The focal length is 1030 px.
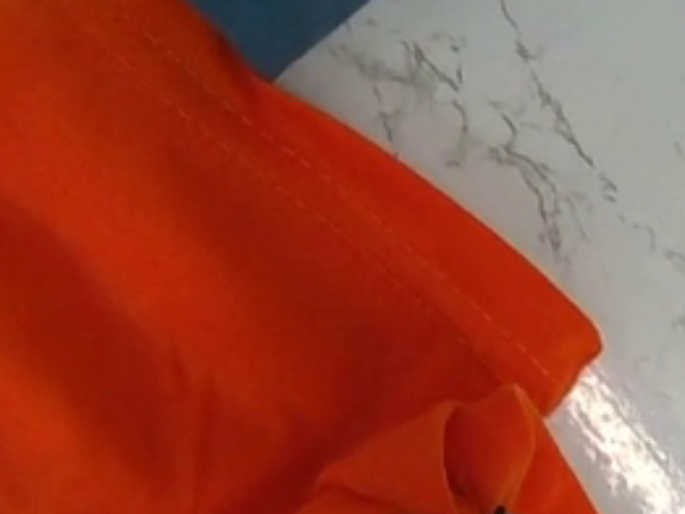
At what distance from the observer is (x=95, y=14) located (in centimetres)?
17.9

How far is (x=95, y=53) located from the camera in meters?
0.179

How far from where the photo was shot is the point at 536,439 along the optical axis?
17.6 cm

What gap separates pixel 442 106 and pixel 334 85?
0.75 inches

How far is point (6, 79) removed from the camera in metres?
0.180

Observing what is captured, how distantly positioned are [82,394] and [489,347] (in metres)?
0.069

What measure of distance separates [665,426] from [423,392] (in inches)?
1.85

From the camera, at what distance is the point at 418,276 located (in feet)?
0.585

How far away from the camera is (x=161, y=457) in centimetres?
17.8

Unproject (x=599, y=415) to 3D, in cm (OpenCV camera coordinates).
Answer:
(4.8, 2.9, 18.5)

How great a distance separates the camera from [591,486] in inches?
7.30

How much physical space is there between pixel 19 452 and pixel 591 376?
0.100 metres

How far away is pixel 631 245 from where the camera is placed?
0.184m

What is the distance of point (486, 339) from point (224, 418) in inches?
1.87

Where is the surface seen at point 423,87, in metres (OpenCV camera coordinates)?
(0.015, -0.029, 0.185)

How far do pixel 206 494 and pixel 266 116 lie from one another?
0.065 meters

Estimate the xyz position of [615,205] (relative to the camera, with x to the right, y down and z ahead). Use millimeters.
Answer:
(50, -9, 184)

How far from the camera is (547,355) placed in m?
0.175
